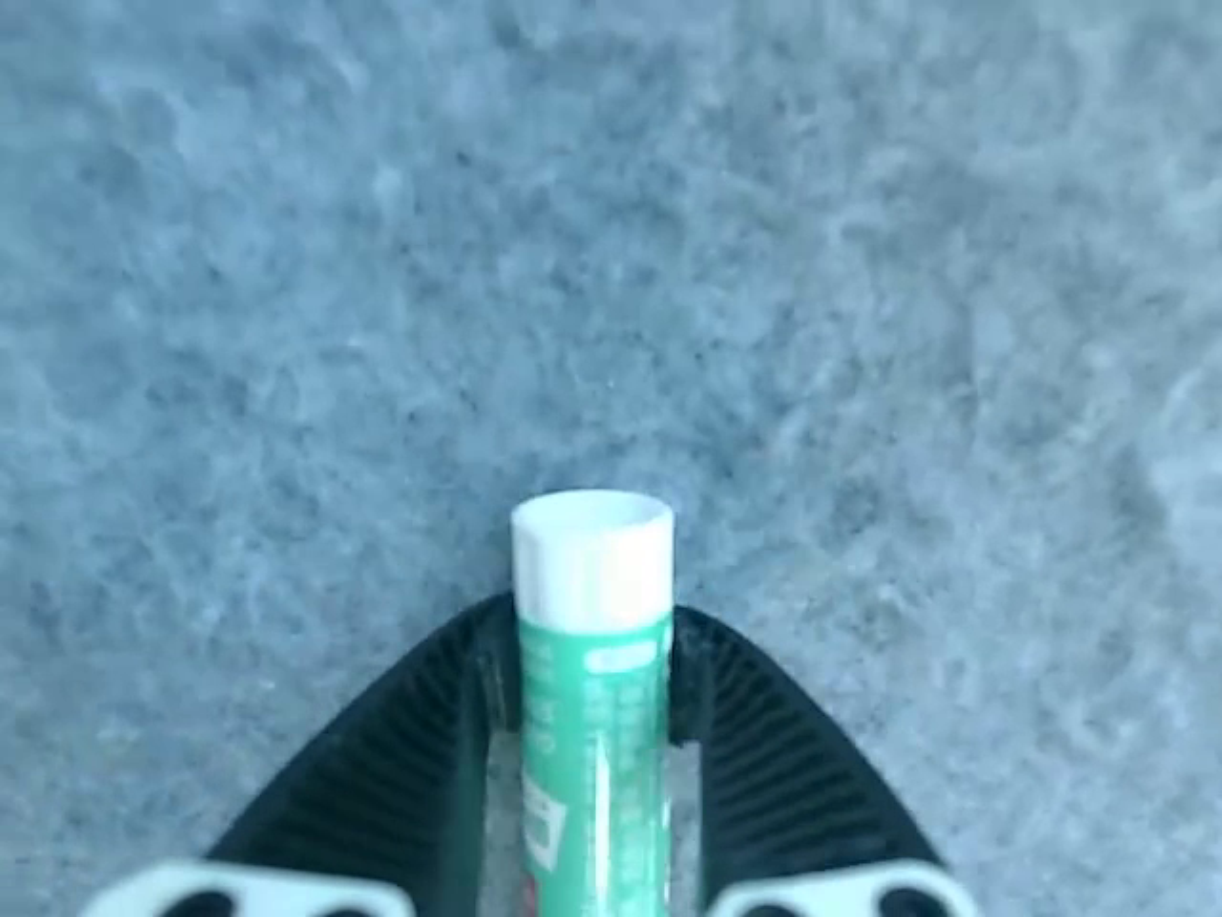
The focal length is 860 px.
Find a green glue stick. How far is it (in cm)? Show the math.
Position in the image: (594, 574)
Edges: (524, 703), (667, 703)
Size in pixels = 667 - 524 = 143 px
Physical size: about 1.8 cm
Depth = focal length * physical size / size in pixels = 860 * 1.8 / 143 = 10.8 cm
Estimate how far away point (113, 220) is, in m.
0.11
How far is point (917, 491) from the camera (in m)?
0.12
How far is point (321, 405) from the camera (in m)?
0.12
